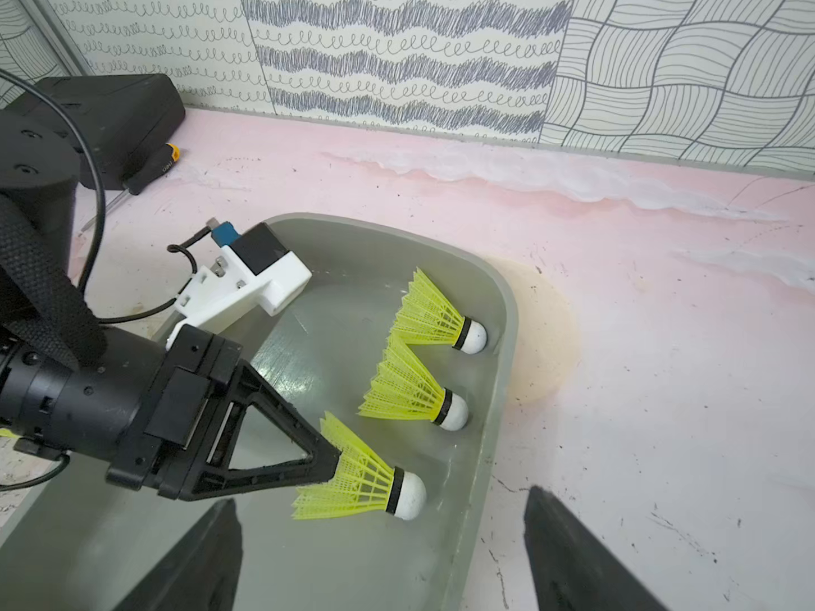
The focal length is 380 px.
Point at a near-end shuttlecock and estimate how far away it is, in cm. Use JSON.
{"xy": [405, 394], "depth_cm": 26.9}
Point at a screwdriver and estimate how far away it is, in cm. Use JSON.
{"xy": [162, 160], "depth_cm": 51.4}
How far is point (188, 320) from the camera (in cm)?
20.9
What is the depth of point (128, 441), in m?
0.150
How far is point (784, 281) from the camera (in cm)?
33.9
